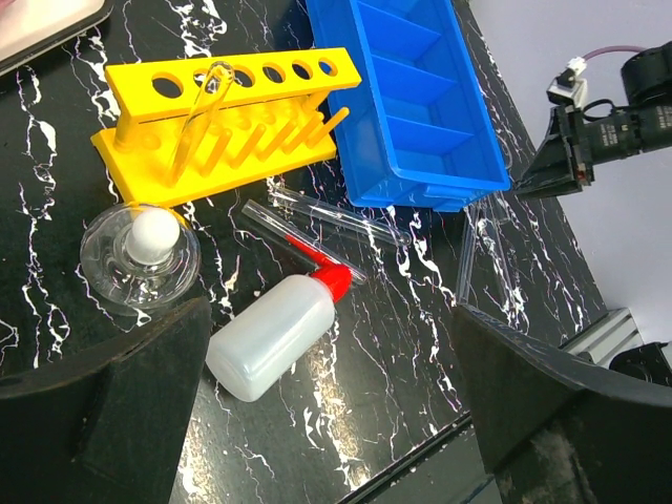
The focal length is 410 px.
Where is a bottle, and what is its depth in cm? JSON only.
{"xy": [274, 336], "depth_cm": 31.3}
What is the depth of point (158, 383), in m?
0.102
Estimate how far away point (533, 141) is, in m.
0.779
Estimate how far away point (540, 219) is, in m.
0.693
